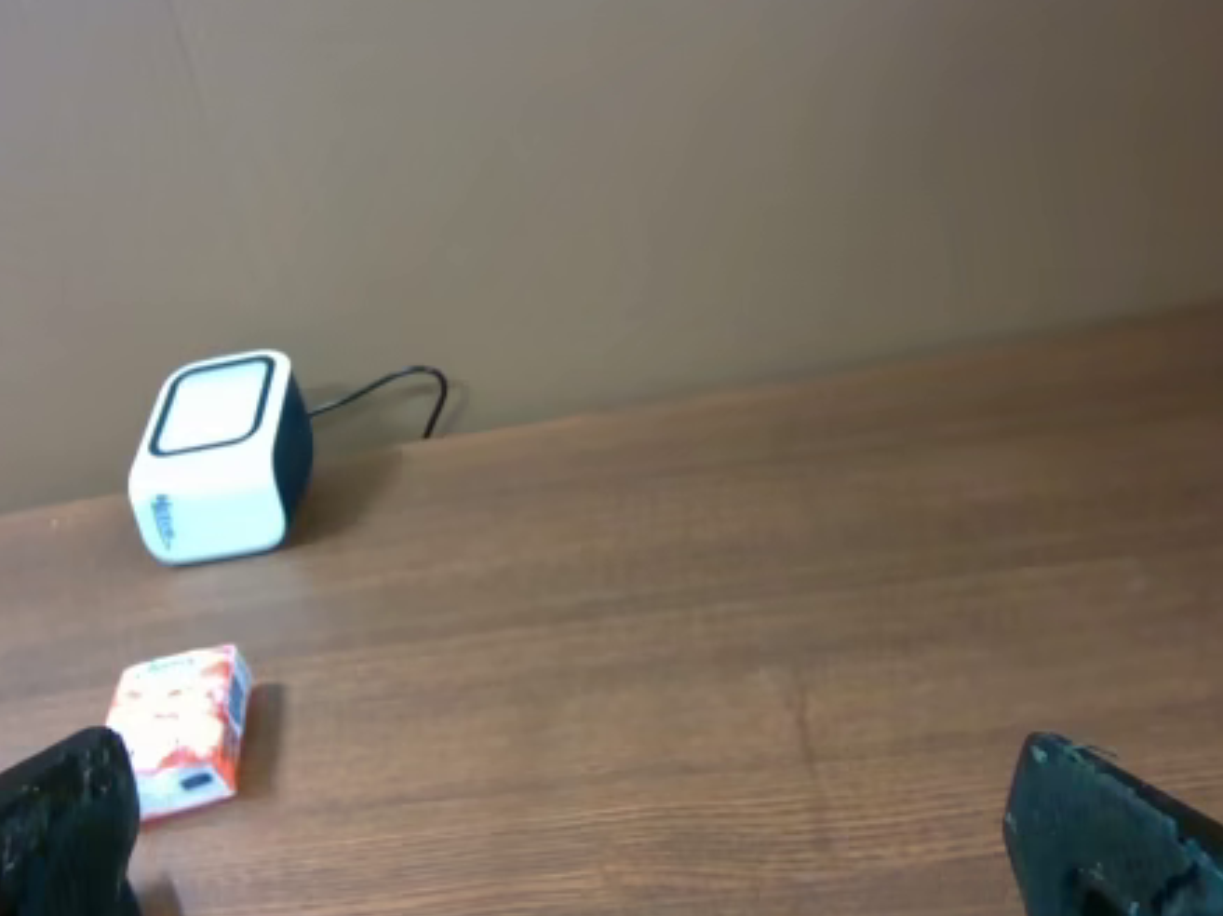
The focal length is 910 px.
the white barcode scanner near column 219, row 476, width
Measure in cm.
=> Approximately 10.7 centimeters.
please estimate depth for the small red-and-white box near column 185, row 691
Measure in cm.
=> It's about 38.1 centimeters away.
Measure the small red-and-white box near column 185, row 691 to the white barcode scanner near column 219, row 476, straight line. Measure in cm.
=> Somewhere around 16.9 centimeters.
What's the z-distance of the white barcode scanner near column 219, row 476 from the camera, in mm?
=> About 521 millimeters.
